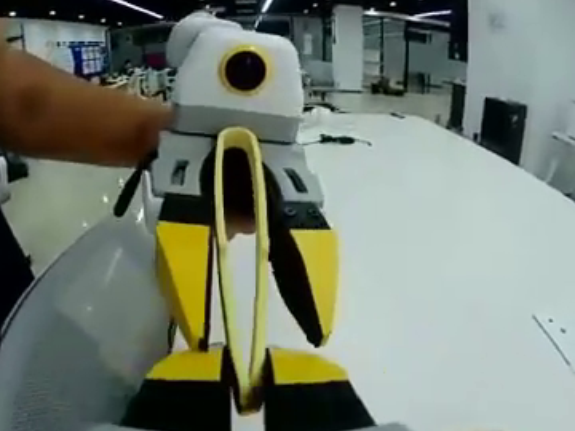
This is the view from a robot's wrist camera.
(1) Measure the surface at (x=356, y=297) to the surface at (x=328, y=34), straight line.
A: 11.315 m B: 6.084 m
Solution: B
(2) Measure the surface at (x=491, y=350) to the surface at (x=368, y=371), straight line.
A: 0.049 m B: 0.195 m C: 0.098 m D: 0.387 m
Solution: B
(3) Measure the surface at (x=90, y=138) to the surface at (x=120, y=288), straight line.
A: 0.125 m B: 0.228 m C: 0.416 m
Solution: B
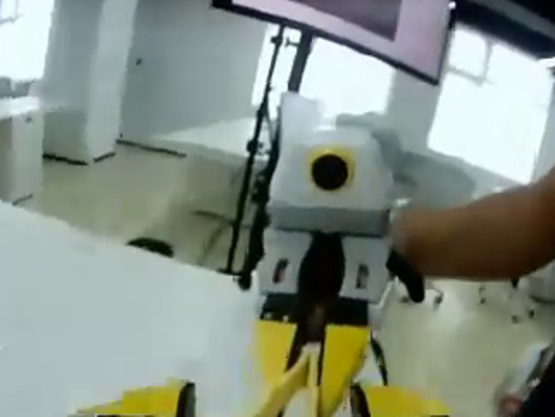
(4) Measure the surface at (x=18, y=185) to the surface at (x=157, y=345), straight line.
A: 7.200 m B: 1.722 m C: 2.775 m D: 4.469 m
Solution: C
(5) Measure the surface at (x=157, y=43) to the surface at (x=293, y=14), straight line.
A: 9.610 m B: 4.483 m
Solution: B
(6) Measure the surface at (x=342, y=180) to the surface at (x=249, y=14), straight line.
A: 0.552 m B: 0.371 m C: 1.222 m D: 0.821 m
Solution: A
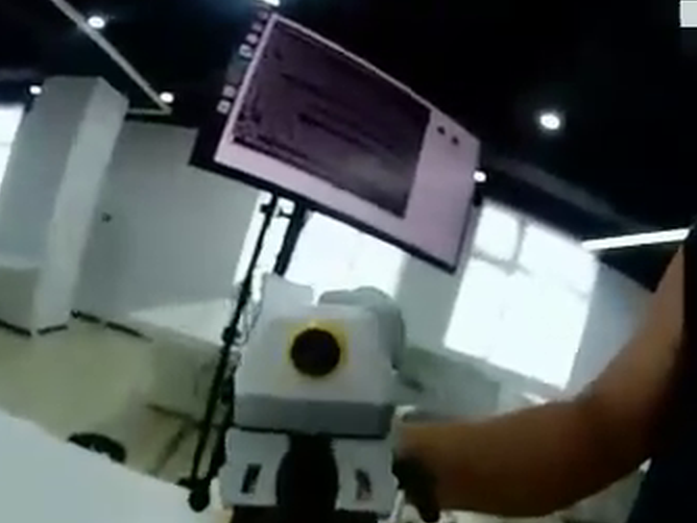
(7) Measure the surface at (x=182, y=496) to the surface at (x=161, y=78), straight line.
A: 1.988 m B: 4.250 m C: 9.085 m
Solution: B
(8) Measure the surface at (x=97, y=21) to the surface at (x=167, y=317), straight line.
A: 2.367 m B: 4.878 m C: 10.050 m
Solution: A
(9) Measure the surface at (x=506, y=217) to the surface at (x=541, y=213), straight line.
A: 1.018 m B: 0.463 m
Solution: B
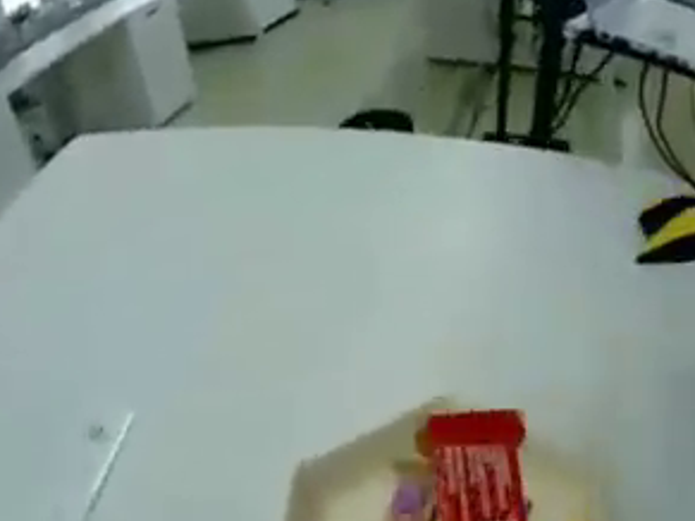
(10) Measure the surface at (x=419, y=96) to the surface at (x=118, y=261), straight line.
A: 3.718 m B: 6.387 m C: 1.260 m D: 2.165 m
Solution: D
(11) Measure the surface at (x=493, y=440) to the surface at (x=84, y=333), straight line.
A: 0.737 m B: 0.489 m
Solution: B
(12) Measure the surface at (x=347, y=264) to the surface at (x=294, y=340), straight line.
A: 0.041 m B: 0.150 m C: 0.098 m D: 0.064 m
Solution: C
